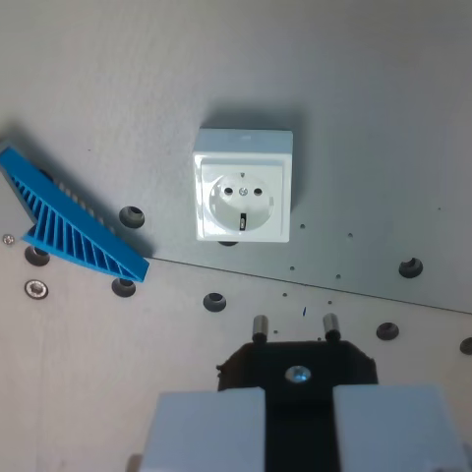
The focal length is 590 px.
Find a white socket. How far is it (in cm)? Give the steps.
Pixel: (241, 164)
Edges: (240, 241), (243, 130)
Size in the image = sqrt((243 - 240)**2 + (241 - 130)**2) = 111 px
Real size ~ 7.0 cm
Depth = focal length * real size / size in the image = 590 * 7.0 / 111 = 37.2 cm
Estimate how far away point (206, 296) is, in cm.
45.5
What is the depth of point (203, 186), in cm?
35.8
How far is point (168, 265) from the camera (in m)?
0.441
